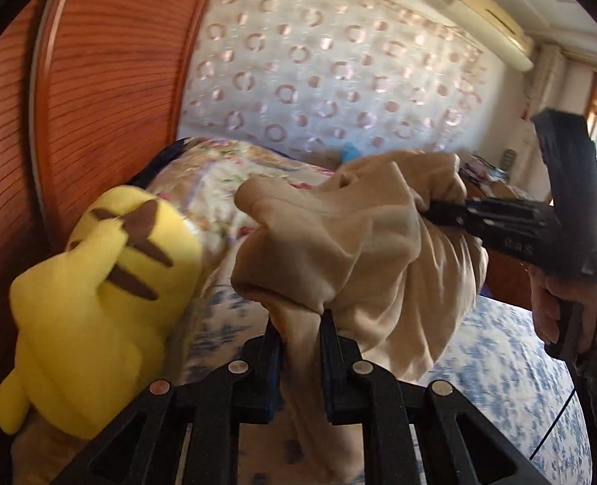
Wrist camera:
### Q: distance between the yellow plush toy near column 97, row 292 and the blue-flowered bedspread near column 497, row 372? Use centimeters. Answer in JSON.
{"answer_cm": 48.2}

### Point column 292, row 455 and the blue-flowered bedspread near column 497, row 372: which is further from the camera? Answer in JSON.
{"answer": "blue-flowered bedspread near column 497, row 372"}

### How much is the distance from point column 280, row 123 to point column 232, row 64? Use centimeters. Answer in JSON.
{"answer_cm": 58.6}

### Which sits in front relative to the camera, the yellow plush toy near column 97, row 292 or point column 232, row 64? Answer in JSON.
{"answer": "yellow plush toy near column 97, row 292"}

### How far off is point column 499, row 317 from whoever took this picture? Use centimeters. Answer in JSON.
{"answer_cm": 31.4}

